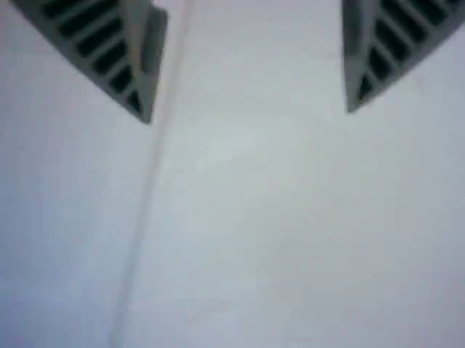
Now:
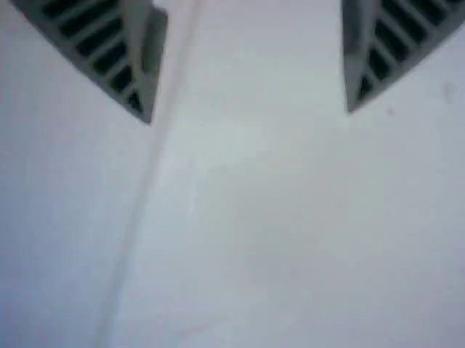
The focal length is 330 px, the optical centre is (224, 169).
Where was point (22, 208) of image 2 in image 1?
[45, 220]
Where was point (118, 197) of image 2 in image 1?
[131, 205]
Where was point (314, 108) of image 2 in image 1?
[308, 113]
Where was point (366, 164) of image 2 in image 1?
[361, 163]
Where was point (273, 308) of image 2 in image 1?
[282, 303]
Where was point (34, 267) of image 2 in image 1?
[58, 275]
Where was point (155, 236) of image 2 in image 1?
[167, 240]
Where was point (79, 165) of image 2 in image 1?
[95, 178]
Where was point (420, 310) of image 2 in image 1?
[423, 299]
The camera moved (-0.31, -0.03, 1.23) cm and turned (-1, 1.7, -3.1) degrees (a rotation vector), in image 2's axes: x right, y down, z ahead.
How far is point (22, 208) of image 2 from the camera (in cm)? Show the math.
Match in image 1: (45, 220)
Lens distortion: small
With the camera's turn undone = (45, 220) rotated by (1, -1.7, 3.1) degrees = (30, 205)
Disparity in x = 30 - 22 = 8 px, too small to triangulate
Estimated depth ≈ 16.5 cm
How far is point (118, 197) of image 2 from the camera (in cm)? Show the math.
Match in image 1: (131, 205)
Lens distortion: small
With the camera's turn undone = (131, 205) rotated by (1, -1.7, 3.1) degrees = (119, 194)
Disparity in y = 194 - 197 = -3 px, too small to triangulate
Estimated depth ≈ 16.3 cm
